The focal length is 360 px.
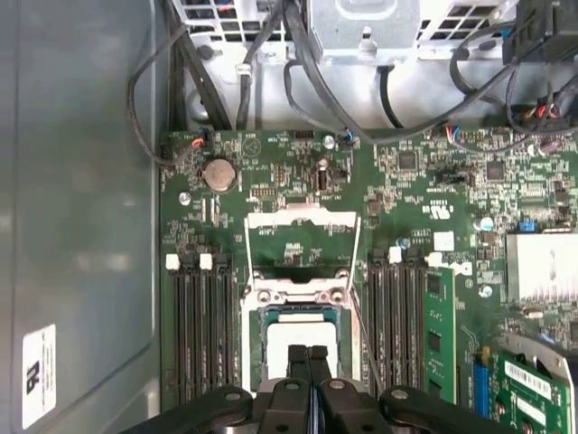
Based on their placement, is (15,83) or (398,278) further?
(398,278)

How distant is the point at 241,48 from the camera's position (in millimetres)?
249

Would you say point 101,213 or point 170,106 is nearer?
point 101,213

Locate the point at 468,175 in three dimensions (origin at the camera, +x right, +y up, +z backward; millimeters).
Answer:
(119, 30, -234)

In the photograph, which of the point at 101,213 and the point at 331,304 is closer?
the point at 101,213

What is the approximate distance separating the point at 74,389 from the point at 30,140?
0.097m

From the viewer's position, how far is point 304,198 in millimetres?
234

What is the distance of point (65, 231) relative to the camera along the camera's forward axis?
137 millimetres

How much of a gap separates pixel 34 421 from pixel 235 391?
7.2 cm

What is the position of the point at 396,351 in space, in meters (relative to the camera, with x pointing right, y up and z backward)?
(0.070, -0.083, -0.228)

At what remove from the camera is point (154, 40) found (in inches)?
9.05

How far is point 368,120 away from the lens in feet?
0.813

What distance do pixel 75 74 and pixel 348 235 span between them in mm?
169

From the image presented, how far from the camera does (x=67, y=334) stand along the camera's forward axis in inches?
5.41

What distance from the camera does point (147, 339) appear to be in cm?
21.5

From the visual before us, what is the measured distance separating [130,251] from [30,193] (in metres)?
0.082

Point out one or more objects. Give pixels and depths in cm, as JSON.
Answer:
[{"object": "dark metal frame-plate cpu cover", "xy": [302, 218], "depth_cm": 23.2}]

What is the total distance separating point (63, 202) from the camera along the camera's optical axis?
13.6 cm
